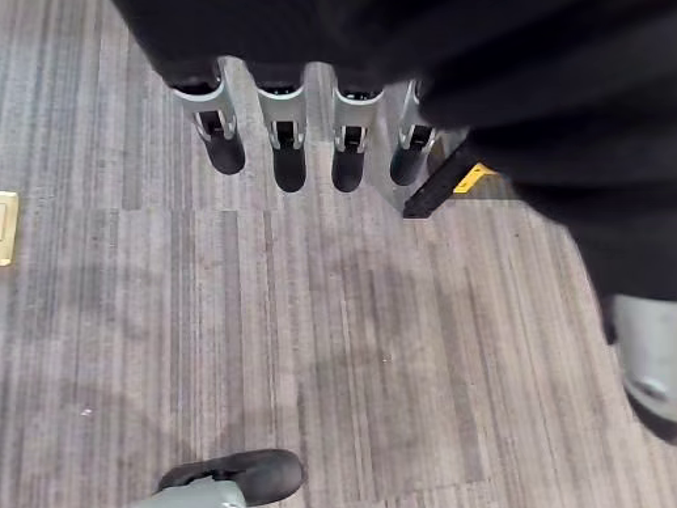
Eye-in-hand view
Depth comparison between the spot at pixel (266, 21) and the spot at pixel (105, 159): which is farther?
the spot at pixel (105, 159)

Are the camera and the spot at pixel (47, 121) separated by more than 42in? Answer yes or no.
no

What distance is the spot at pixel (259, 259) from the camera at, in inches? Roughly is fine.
25in

